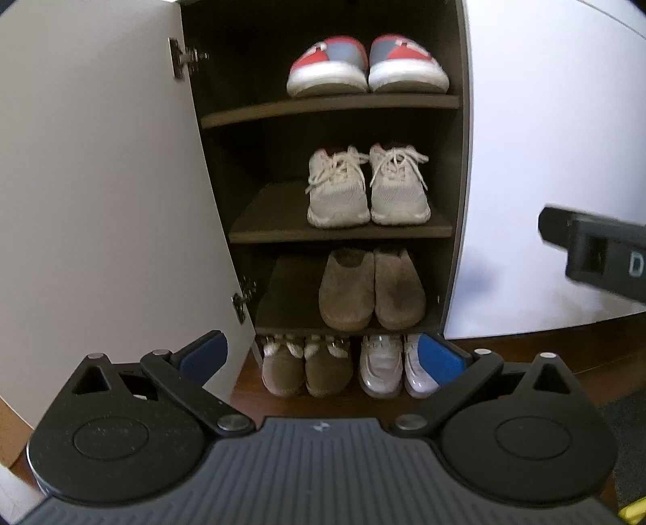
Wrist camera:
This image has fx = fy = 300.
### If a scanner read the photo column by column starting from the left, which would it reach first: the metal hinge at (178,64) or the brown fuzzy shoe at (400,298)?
the metal hinge

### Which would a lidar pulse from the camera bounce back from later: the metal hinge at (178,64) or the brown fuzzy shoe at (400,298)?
the brown fuzzy shoe

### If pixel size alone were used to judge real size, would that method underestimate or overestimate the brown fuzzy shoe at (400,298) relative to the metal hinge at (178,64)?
underestimate

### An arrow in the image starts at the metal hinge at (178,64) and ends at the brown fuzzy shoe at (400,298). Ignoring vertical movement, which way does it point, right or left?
right

